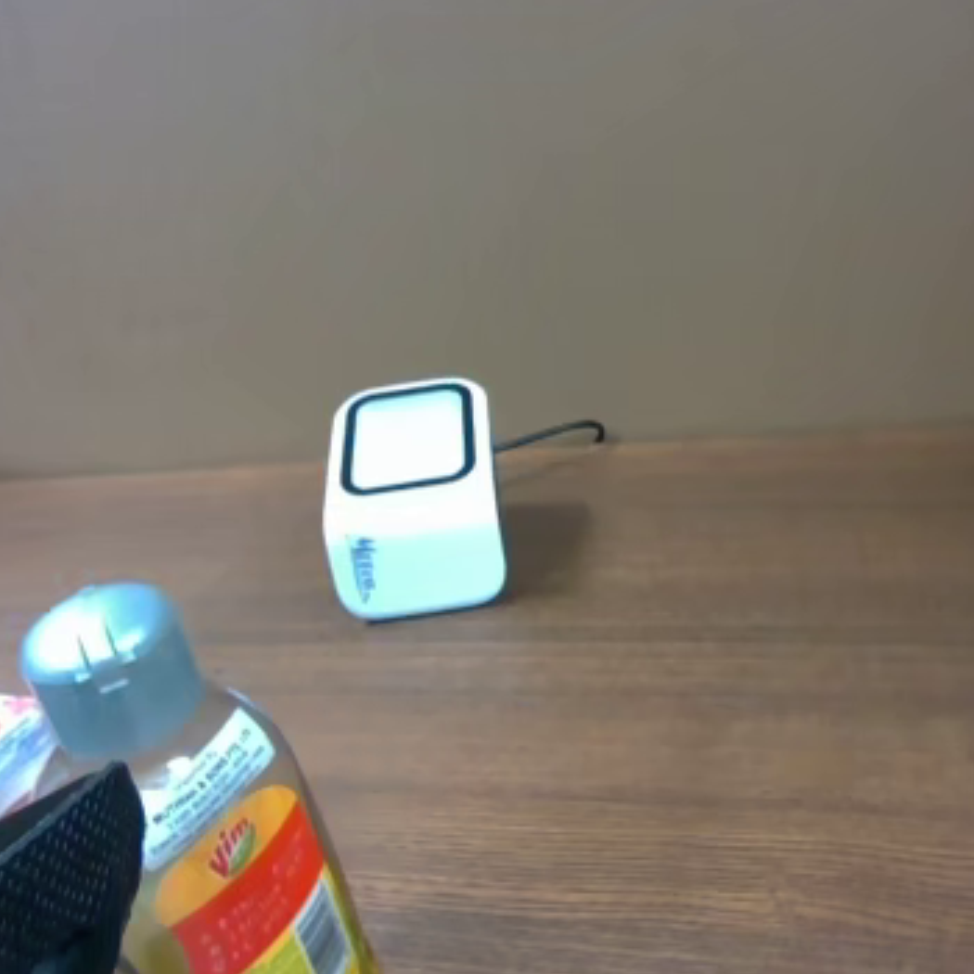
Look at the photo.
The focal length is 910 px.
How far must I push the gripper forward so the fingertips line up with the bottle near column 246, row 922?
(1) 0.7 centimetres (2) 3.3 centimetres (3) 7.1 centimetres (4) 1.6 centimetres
(3) 7.1 centimetres
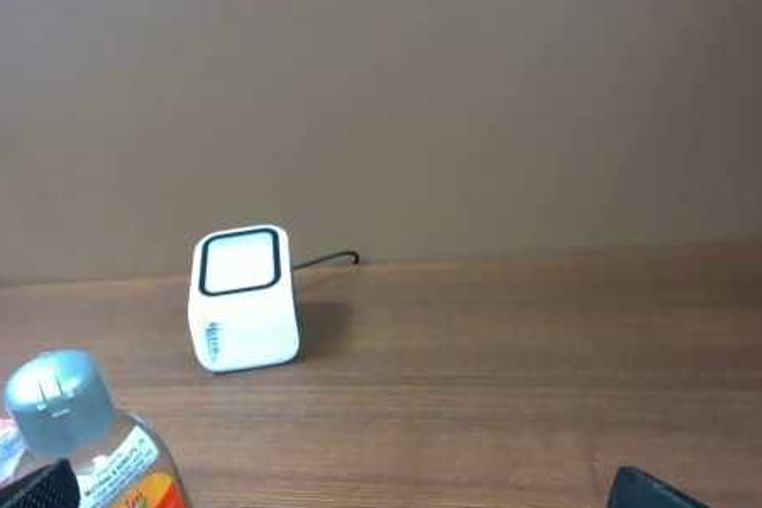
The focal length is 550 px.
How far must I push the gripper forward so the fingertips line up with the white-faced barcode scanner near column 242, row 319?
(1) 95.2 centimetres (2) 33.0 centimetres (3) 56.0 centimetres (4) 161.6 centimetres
(2) 33.0 centimetres
